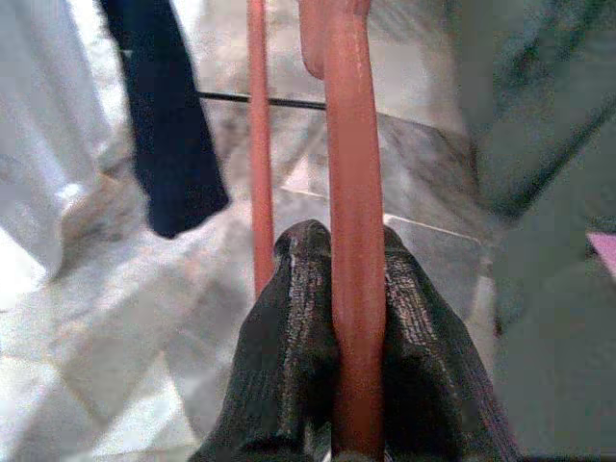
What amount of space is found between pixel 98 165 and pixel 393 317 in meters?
1.00

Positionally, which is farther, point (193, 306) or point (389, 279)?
point (193, 306)

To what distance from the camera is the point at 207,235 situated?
84.2 centimetres

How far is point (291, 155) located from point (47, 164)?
50.4cm

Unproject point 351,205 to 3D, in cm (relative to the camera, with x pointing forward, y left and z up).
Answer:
(6.4, -0.7, 0.4)

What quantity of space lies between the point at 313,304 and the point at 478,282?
849 millimetres

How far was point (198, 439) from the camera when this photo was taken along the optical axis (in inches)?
25.75

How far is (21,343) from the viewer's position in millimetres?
712

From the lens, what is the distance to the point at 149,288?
30.64 inches

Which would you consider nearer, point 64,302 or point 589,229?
point 589,229

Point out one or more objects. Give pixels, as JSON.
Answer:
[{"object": "red hanger", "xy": [354, 221]}]

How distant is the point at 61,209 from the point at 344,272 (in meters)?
0.93

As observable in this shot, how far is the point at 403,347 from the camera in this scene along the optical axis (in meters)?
0.06

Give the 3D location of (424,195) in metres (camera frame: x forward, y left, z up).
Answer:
(0.920, -0.275, 0.073)

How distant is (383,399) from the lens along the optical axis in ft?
0.20

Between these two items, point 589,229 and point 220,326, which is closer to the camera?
point 589,229

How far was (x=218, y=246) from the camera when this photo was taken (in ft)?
2.72

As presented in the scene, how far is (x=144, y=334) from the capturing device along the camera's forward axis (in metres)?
0.73
